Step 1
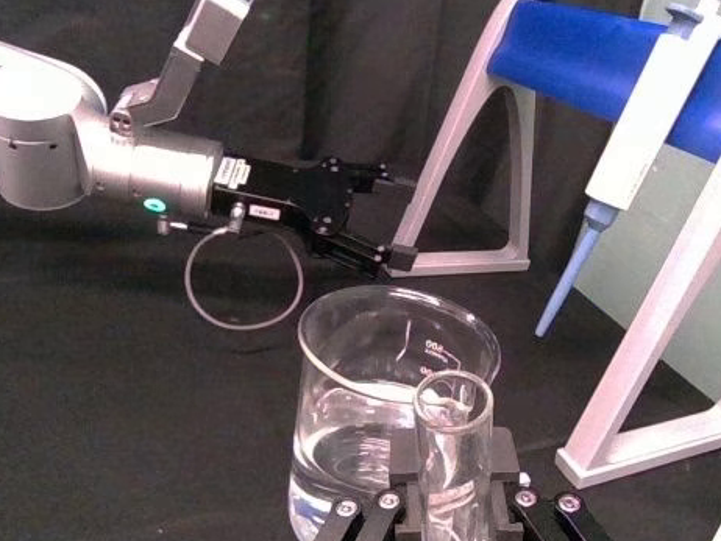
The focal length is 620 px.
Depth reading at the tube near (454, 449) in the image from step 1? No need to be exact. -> 0.13 metres
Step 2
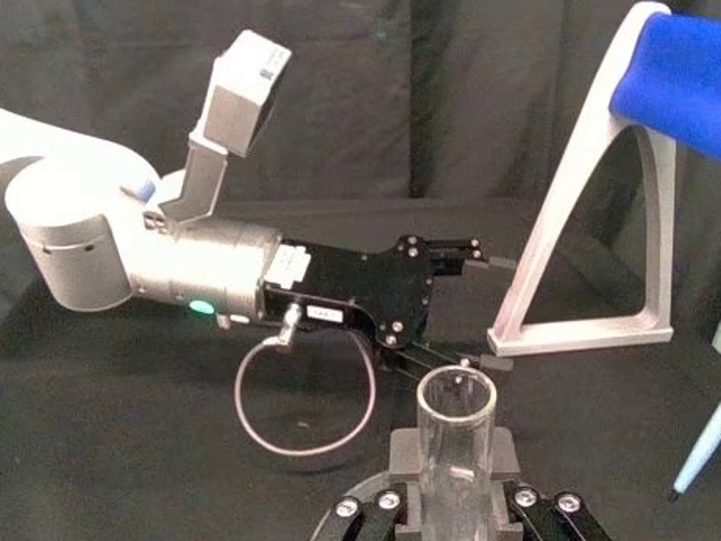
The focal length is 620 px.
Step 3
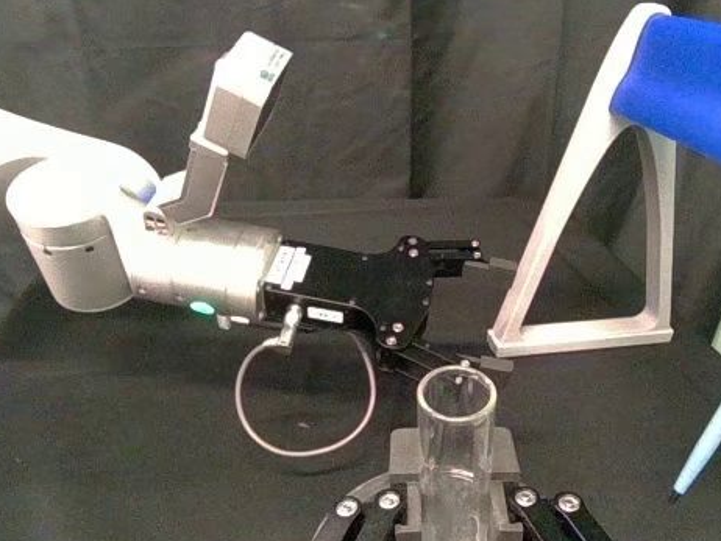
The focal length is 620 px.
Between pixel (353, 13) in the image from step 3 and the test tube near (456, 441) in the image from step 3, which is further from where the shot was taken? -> pixel (353, 13) in the image from step 3
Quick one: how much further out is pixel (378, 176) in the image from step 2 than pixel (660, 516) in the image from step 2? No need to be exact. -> 0.44 metres
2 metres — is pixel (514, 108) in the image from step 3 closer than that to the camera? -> yes
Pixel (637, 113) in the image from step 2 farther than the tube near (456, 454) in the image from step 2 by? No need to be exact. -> 0.26 metres
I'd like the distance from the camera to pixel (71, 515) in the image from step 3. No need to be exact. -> 0.37 metres
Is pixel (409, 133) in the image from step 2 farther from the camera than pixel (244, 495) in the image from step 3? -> yes
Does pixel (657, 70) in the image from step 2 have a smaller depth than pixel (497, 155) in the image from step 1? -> yes
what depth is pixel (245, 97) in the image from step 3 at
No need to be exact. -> 0.26 metres
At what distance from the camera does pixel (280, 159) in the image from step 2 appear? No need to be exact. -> 0.79 metres
